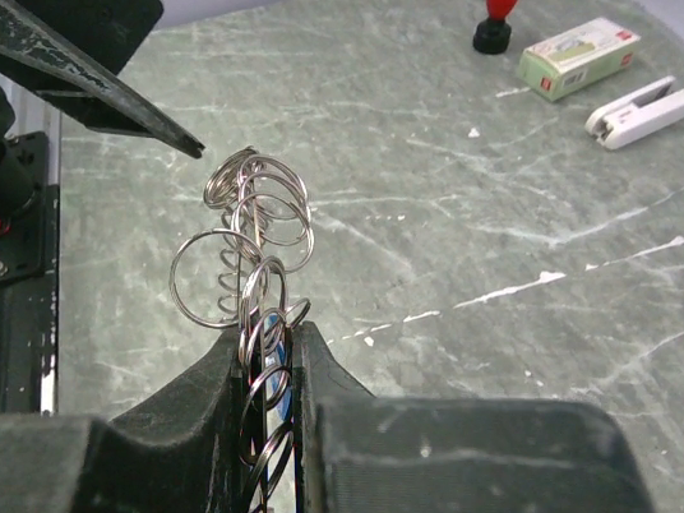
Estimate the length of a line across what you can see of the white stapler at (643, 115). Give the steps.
Real size: about 4.4 cm
Edge pixels: (632, 92), (651, 132)
Size in pixels = sqrt((651 - 632)^2 + (132 - 92)^2) = 44 px
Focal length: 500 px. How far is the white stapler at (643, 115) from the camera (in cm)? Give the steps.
Distance from the camera = focal length * real size / size in pixels = 500 * 4.4 / 44 = 50.0 cm
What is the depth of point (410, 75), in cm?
57.7
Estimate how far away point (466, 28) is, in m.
0.616
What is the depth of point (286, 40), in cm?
63.5
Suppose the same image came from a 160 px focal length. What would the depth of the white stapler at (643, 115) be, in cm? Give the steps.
Distance from the camera = focal length * real size / size in pixels = 160 * 4.4 / 44 = 16.0 cm
